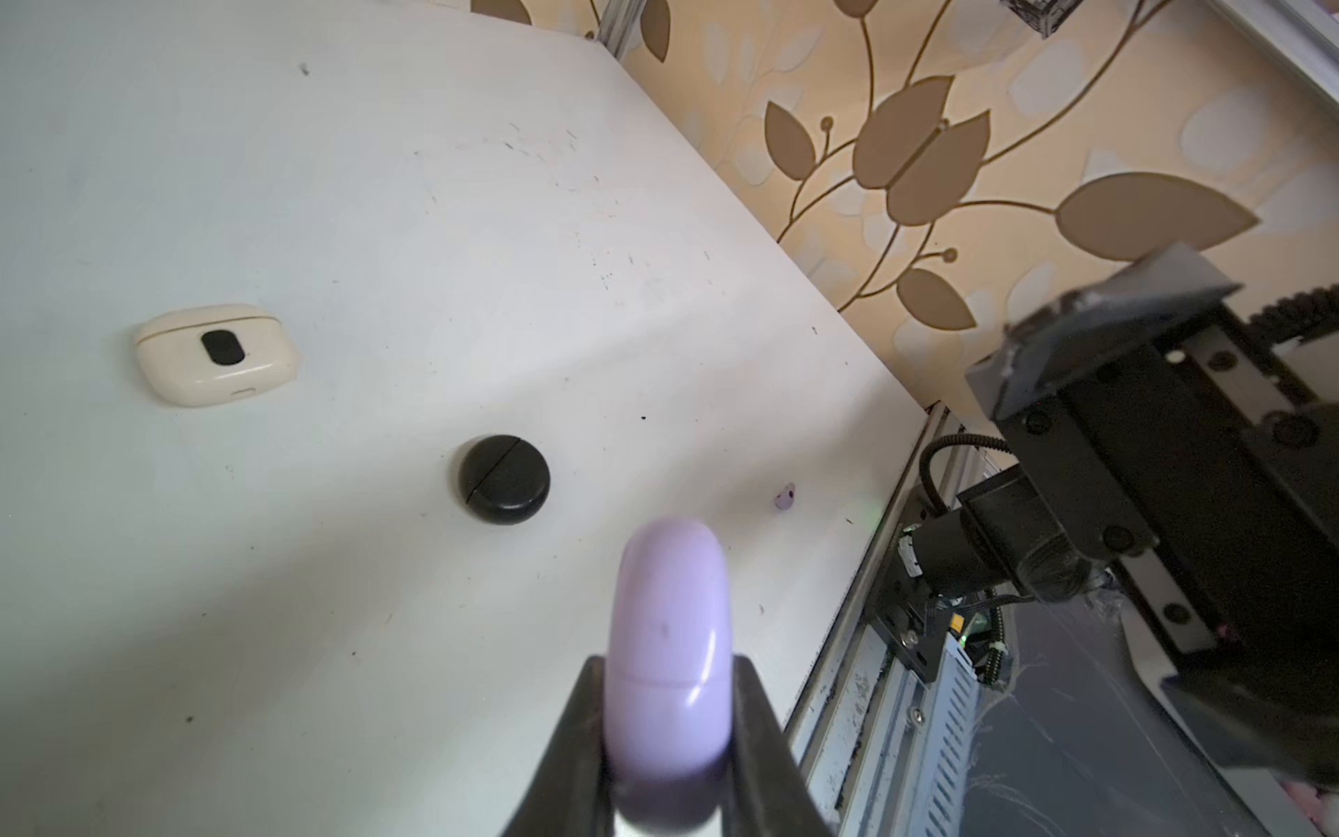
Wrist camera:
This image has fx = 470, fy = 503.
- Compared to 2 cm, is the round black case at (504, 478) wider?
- yes
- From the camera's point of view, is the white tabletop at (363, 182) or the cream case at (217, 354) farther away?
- the white tabletop
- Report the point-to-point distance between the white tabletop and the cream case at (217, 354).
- 18.4 cm
